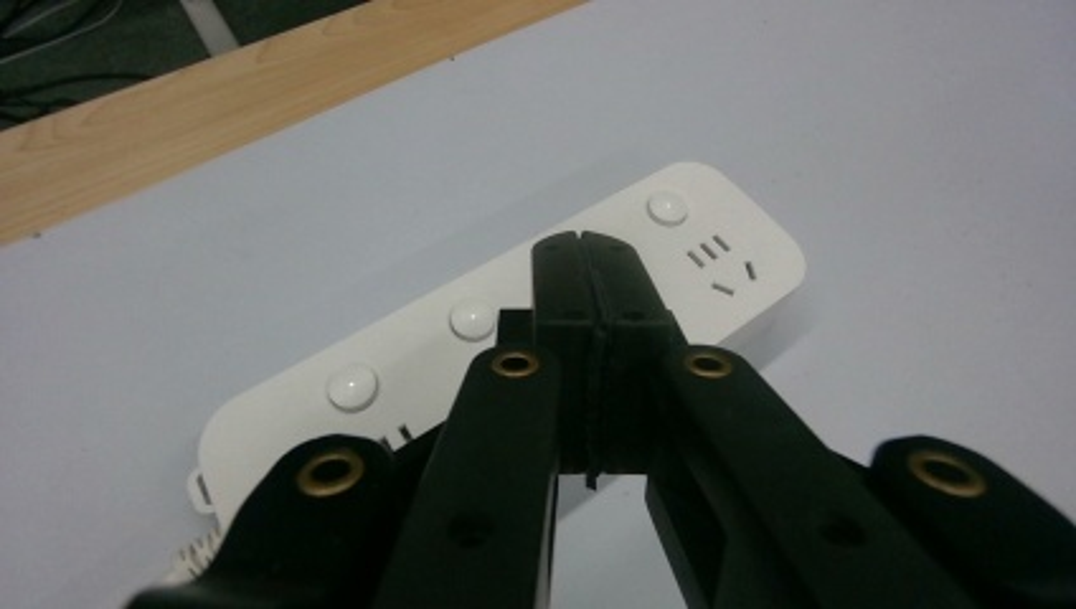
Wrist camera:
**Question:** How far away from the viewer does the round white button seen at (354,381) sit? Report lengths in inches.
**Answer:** 6.4 in.

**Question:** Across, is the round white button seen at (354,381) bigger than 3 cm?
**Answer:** No.

